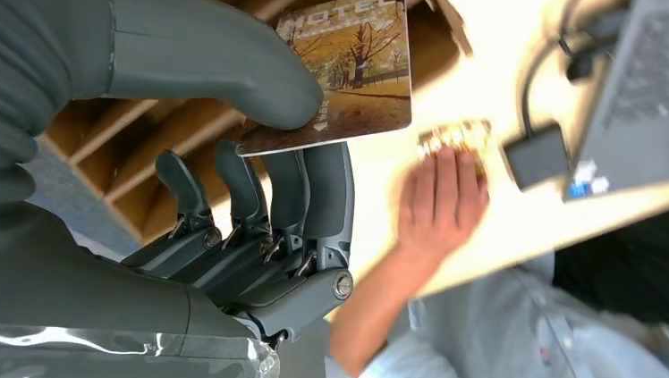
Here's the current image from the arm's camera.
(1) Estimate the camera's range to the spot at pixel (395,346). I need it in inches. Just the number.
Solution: 19.8
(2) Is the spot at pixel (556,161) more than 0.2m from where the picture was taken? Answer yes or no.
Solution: yes
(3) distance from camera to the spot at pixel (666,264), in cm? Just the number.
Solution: 54.6
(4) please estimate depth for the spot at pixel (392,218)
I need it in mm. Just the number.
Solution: 436
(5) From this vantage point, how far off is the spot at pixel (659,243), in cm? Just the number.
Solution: 55.3
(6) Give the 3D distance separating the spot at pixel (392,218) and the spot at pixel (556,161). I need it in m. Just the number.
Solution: 0.175
